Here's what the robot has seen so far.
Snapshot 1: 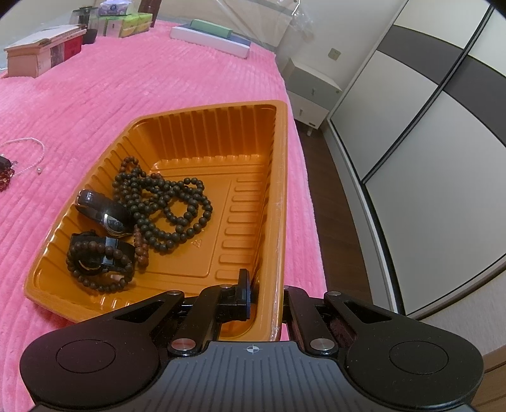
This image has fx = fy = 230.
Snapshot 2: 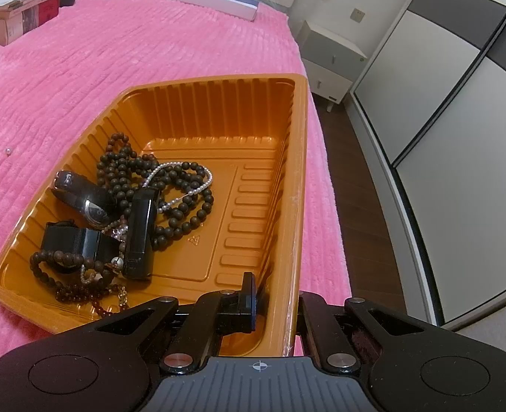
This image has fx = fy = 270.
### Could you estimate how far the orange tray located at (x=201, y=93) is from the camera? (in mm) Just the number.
266

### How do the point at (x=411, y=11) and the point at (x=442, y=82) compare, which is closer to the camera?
point at (x=442, y=82)

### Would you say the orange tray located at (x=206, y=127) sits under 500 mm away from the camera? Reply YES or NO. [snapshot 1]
YES

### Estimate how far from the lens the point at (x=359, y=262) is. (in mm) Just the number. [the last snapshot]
1028

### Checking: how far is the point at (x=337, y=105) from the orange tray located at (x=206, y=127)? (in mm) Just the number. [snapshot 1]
1876

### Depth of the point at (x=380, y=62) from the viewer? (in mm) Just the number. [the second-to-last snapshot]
1280

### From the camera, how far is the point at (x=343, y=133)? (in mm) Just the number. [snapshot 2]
1611

